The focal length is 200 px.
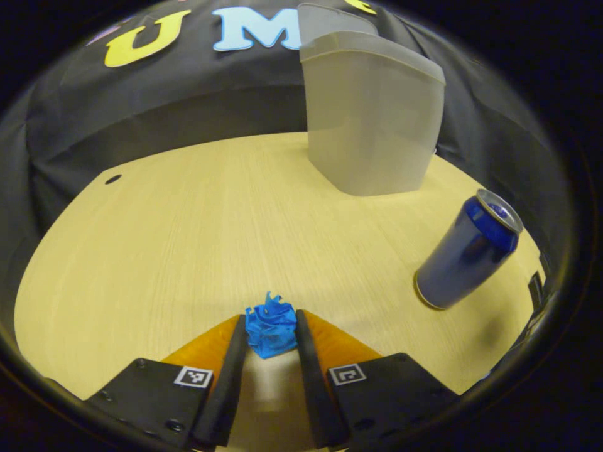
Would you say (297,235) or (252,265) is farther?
(297,235)

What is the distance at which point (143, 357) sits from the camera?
102 millimetres

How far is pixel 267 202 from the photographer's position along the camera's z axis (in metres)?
0.299

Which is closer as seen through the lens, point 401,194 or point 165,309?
point 165,309

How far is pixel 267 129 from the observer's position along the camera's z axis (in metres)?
0.610

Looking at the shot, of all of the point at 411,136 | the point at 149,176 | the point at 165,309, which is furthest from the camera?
the point at 149,176

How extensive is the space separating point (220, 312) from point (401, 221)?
27.3 centimetres

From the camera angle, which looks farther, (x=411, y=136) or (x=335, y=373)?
(x=411, y=136)

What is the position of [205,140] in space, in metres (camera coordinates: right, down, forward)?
(-0.308, -0.334, 0.562)

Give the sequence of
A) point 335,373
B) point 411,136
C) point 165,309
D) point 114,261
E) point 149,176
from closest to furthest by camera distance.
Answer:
point 335,373
point 165,309
point 114,261
point 411,136
point 149,176

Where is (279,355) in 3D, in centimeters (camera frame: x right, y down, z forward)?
(-1.2, 11.8, 13.0)

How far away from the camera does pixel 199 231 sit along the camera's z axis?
0.242m

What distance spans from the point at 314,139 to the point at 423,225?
27.5 centimetres

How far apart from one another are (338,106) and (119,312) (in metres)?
0.428

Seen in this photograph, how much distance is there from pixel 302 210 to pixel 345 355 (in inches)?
9.03

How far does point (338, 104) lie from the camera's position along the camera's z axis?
9.91 inches

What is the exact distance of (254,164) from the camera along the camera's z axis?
0.412m

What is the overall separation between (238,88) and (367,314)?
0.712 metres

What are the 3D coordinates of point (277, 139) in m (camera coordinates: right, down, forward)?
(-0.066, -0.309, 0.571)

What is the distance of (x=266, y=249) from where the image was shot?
0.225 metres

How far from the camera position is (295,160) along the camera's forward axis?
434mm

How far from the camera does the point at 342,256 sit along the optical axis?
22.3cm

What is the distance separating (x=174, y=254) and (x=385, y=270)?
251 mm
